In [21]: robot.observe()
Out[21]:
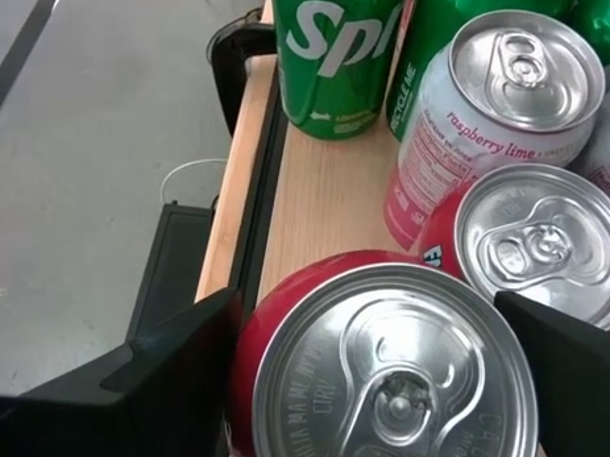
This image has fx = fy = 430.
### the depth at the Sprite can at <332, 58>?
About 202 millimetres.

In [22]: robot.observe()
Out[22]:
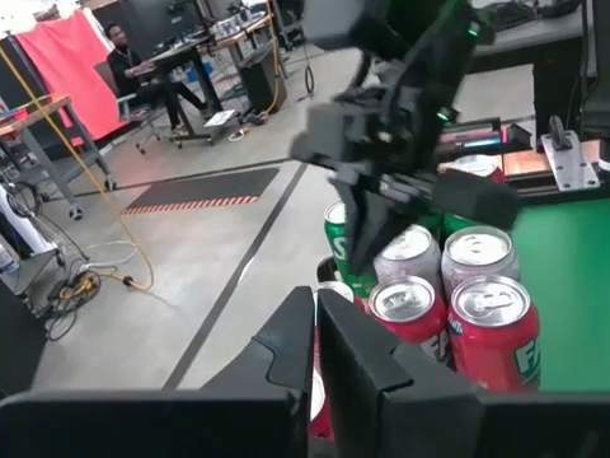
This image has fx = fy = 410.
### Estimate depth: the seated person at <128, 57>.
About 4128 millimetres.

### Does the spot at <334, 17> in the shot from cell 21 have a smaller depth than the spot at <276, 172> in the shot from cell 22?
Yep.

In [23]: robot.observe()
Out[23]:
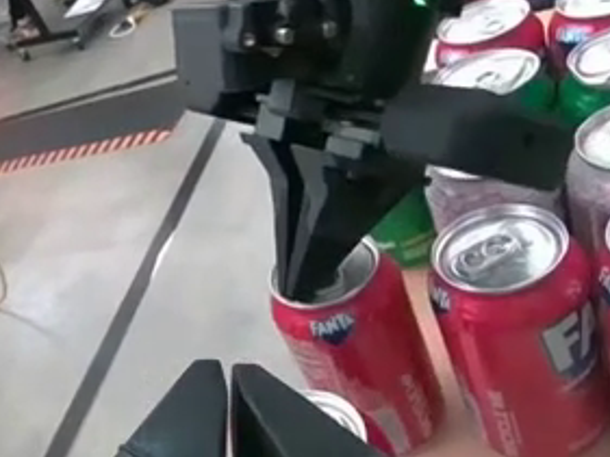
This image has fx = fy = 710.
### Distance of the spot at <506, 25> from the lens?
About 459 millimetres.

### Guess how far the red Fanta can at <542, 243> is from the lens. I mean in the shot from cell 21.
About 117 millimetres.

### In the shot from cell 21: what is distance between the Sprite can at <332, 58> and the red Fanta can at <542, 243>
About 132 millimetres.

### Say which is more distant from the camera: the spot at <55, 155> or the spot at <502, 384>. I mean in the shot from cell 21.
The spot at <55, 155>.

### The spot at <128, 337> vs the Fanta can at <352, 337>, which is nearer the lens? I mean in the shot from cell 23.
The Fanta can at <352, 337>.

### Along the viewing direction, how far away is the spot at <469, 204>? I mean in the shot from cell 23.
About 361 millimetres.

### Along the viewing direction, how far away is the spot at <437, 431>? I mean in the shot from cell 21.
About 76 millimetres.

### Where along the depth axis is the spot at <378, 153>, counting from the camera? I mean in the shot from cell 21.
About 262 millimetres.

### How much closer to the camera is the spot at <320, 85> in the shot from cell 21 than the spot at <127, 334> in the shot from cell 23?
1722 millimetres.

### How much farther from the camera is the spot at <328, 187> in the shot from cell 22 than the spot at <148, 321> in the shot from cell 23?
725 millimetres.

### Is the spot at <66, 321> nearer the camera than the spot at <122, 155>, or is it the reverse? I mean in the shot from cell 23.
The spot at <66, 321>.

